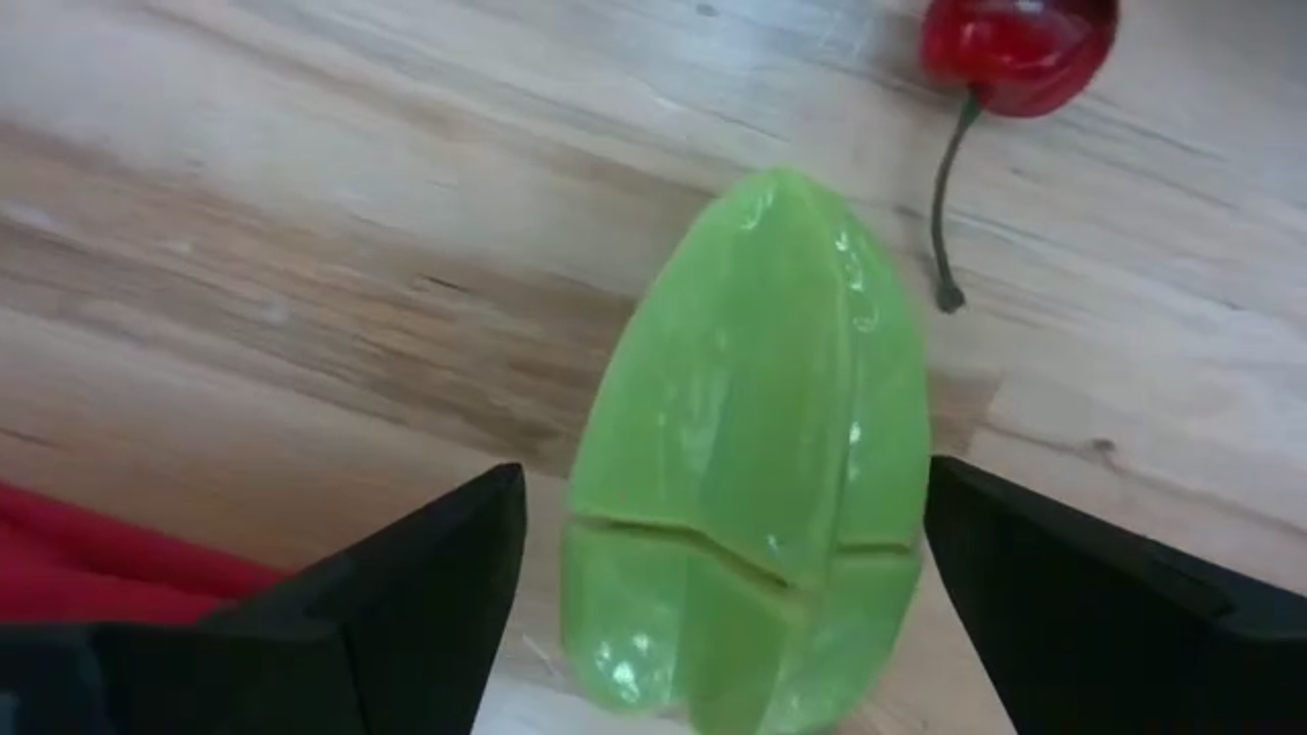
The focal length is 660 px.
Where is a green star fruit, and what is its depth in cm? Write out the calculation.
Pixel: (746, 450)
Opposite edges: (583, 437), (927, 469)
Apparent size = √((927 − 583)² + (469 − 437)²) = 345 px
True size ≈ 4.7 cm
Depth = focal length × true size / apparent size = 660 × 4.7 / 345 = 9.0 cm
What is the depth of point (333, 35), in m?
0.098
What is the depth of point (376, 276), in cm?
10.8
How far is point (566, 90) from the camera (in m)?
0.101
